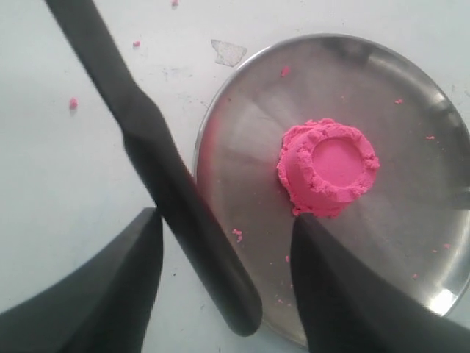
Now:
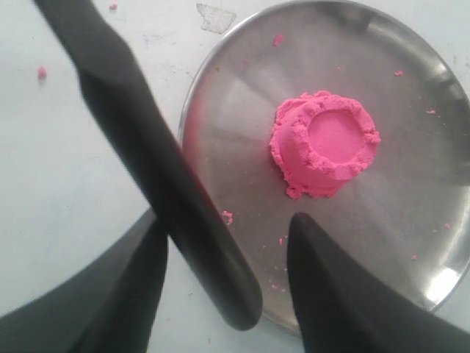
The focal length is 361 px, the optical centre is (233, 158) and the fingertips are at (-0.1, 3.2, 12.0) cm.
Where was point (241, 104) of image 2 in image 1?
[251, 130]
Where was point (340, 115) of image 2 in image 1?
[342, 142]
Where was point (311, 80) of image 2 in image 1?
[317, 108]
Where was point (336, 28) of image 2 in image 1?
[339, 61]
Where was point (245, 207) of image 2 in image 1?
[254, 226]
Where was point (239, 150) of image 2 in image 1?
[249, 172]
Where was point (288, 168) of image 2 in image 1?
[293, 190]
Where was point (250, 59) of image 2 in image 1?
[259, 90]
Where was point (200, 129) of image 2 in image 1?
[213, 152]
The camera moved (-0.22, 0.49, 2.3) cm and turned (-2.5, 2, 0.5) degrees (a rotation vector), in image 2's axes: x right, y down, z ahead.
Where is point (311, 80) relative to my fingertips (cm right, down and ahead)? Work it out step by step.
Match in image 1: (317, 108)
Lens distortion: small, but there's too little parallax to triangulate reliably
Estimated depth ≈ 27.6 cm
Right of the camera = (x - centre x) × depth / focal length = (311 - 233) × 27.6 / 361 = 6.0 cm
Down from the camera = (y - centre y) × depth / focal length = (80 - 158) × 27.6 / 361 = -6.0 cm
From the fingertips = (right, down, depth) - fingertips = (6.0, -6.0, 27.6) - (-0.1, 3.2, 12.0) = (6.1, -9.2, 15.6) cm
Would closing now pinch that exact spot? no
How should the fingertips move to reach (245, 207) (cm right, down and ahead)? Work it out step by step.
Match in image 1: (254, 226)
Lens distortion: small
Corrected for the turn = (254, 226) rotated by (2.5, -2, -0.5) degrees = (242, 210)
Disparity in x = 242 - 245 = -3 px, too small to triangulate
Estimated depth ≈ 24.5 cm
Right of the camera = (x - centre x) × depth / focal length = (245 - 233) × 24.5 / 361 = 0.8 cm
Down from the camera = (y - centre y) × depth / focal length = (207 - 158) × 24.5 / 361 = 3.3 cm
From the fingertips = (right, down, depth) - fingertips = (0.8, 3.3, 24.5) - (-0.1, 3.2, 12.0) = (0.9, 0.1, 12.5) cm
Would closing now pinch that exact spot? no
